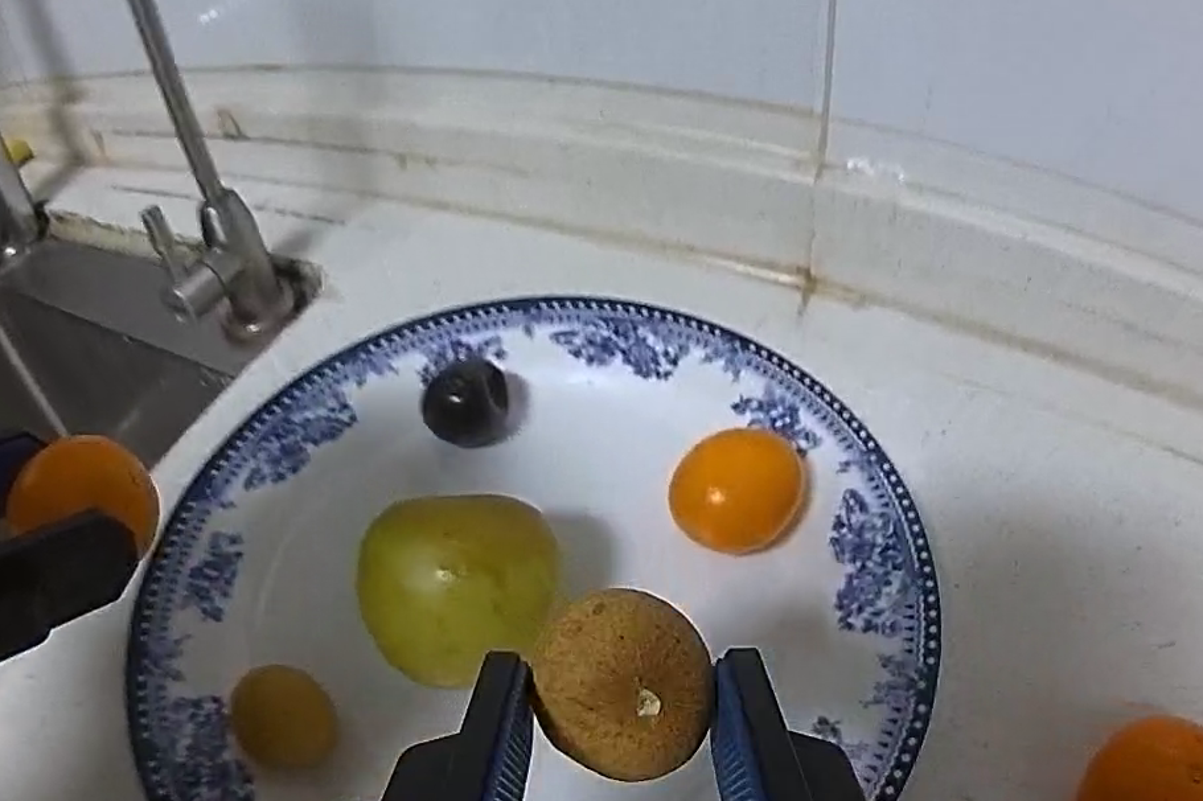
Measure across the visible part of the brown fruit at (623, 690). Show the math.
Actual size ~ 2.8 cm
Edges: (623, 588), (623, 781)
Apparent size = 781 - 588 = 193 px
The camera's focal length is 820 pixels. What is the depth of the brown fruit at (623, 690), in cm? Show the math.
Distance = focal length * actual size / apparent size = 820 * 2.8 / 193 = 11.9 cm
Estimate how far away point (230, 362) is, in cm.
32.1
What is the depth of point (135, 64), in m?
0.40
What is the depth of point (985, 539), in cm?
22.0
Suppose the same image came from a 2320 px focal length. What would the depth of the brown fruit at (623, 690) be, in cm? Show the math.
Distance = focal length * actual size / apparent size = 2320 * 2.8 / 193 = 33.7 cm
